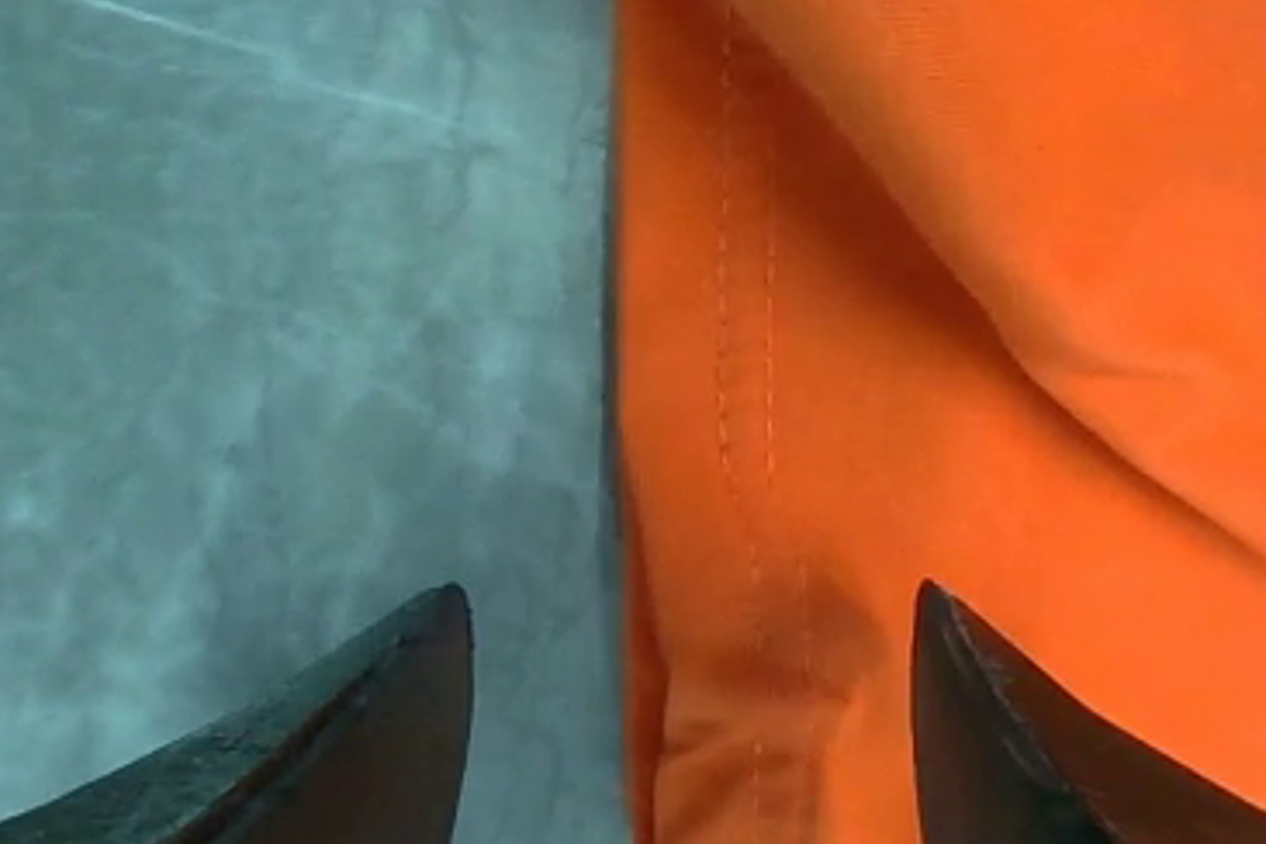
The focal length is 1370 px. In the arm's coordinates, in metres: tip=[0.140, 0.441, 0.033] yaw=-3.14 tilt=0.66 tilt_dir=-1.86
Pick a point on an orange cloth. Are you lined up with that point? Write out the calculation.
Orange cloth: pixel (1215, 153)
Where the gripper would land, going straight down: (661, 577)
Offset right in the image: about 0.066 m
Offset up in the image: about 0.050 m
Image right, in the arm's axes = (cos(yaw), sin(yaw)) = (cos(-3.14), sin(-3.14)) = (-1.000, -0.002)
Image up, in the arm's axes = (-sin(yaw), cos(yaw)) = (0.002, -1.000)
Move = offset right * image right + offset up * image up = 0.066 * (-1.000, -0.002) + 0.050 * (0.002, -1.000) = (-0.066, -0.050) m
Goal = tip + move = (0.140, 0.441) + (-0.066, -0.050) = (0.074, 0.391) m
Length of the move = sqrt((-0.066)^2 + (-0.050)^2) = 0.083 m
Lined up (within 0.02 m)? 0.083 >= 0.02, so no
